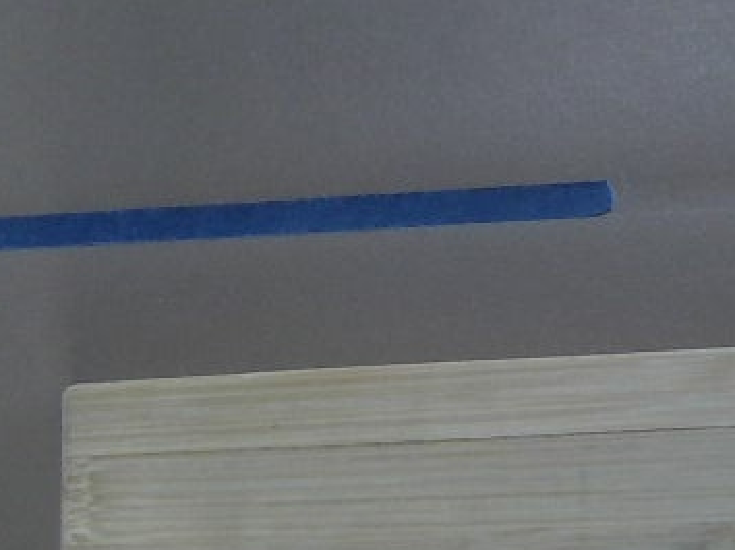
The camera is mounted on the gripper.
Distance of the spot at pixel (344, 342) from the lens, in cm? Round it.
The camera is 27 cm from the spot at pixel (344, 342).
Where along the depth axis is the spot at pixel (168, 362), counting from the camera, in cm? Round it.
28 cm.
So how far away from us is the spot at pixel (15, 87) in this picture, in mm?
I'd estimate 309 mm.
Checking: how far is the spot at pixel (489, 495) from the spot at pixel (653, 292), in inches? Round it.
approx 3 in
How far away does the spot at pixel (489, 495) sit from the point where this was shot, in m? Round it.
Approximately 0.24 m.
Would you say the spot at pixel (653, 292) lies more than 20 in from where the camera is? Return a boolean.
false
